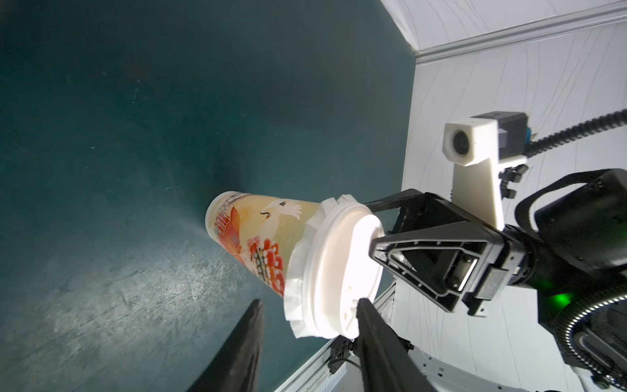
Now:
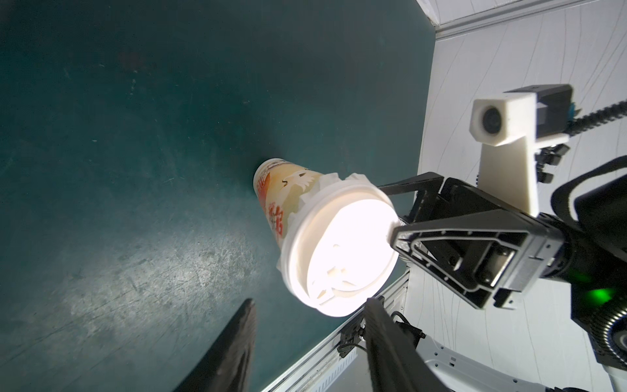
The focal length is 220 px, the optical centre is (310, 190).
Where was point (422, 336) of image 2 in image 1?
[411, 347]
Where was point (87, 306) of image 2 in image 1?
[72, 322]
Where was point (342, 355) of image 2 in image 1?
[332, 371]
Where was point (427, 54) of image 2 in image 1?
[408, 76]
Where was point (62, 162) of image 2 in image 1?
[57, 168]
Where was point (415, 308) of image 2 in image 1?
[402, 320]
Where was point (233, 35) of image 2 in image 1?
[233, 51]
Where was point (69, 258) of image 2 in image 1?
[56, 270]
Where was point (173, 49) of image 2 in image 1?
[176, 62]
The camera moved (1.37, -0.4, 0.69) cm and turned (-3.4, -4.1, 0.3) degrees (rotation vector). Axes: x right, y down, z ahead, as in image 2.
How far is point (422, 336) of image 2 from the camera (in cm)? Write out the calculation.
Match in image 1: (411, 347)
Lens distortion: small, but non-square pixels can throw off triangulation
Depth ≈ 49.8 cm
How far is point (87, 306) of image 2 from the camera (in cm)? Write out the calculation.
Match in image 1: (72, 322)
Lens distortion: small, but non-square pixels can throw off triangulation
Depth ≈ 18.6 cm
